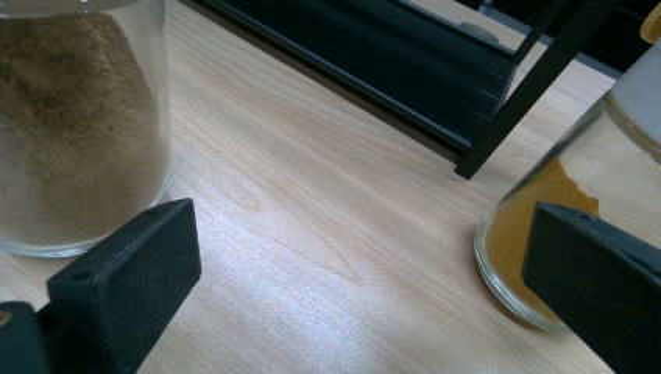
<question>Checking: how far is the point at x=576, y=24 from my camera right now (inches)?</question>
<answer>The depth is 3.9 in.</answer>
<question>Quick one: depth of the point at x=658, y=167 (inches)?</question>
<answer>It's about 2.6 in away.</answer>
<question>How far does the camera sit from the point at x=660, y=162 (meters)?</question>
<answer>I'd say 0.066 m.</answer>
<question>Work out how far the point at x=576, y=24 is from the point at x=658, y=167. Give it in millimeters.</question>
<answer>I'd say 57 mm.</answer>
